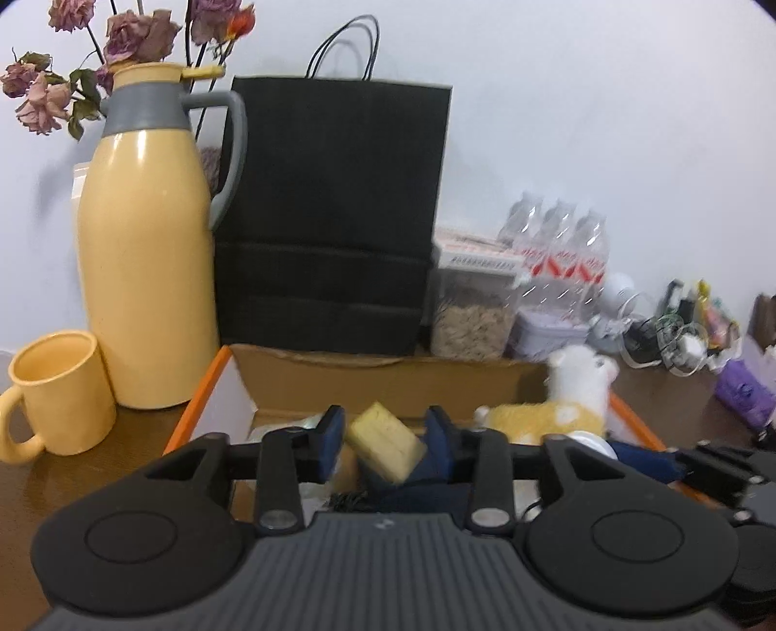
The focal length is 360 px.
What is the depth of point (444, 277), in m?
0.409
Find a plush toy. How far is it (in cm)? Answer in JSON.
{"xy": [572, 388], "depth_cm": 25.9}
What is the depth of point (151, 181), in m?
0.230
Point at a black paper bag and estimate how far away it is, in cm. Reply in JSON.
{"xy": [335, 218], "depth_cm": 39.1}
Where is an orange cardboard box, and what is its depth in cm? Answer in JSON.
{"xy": [203, 393], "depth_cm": 21.8}
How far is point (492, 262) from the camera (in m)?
0.375
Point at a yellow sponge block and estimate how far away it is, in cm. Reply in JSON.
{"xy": [388, 449], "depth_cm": 13.9}
